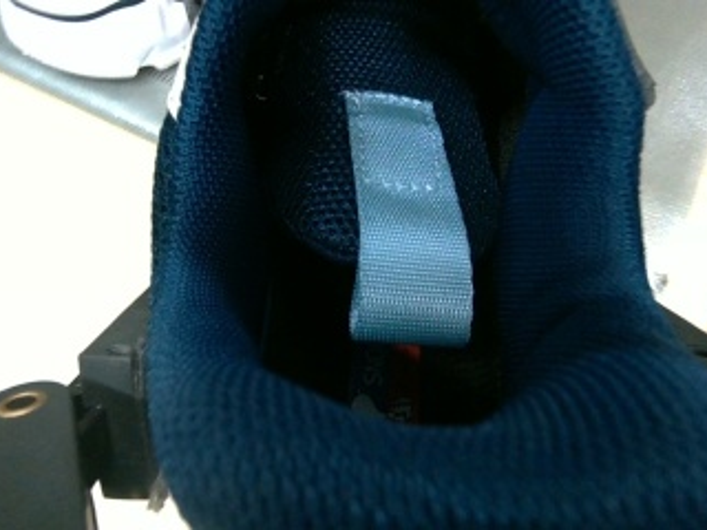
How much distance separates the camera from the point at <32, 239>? 181 millimetres
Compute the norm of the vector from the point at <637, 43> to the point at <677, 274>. 103 millimetres
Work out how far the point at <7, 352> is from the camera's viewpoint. 169 millimetres
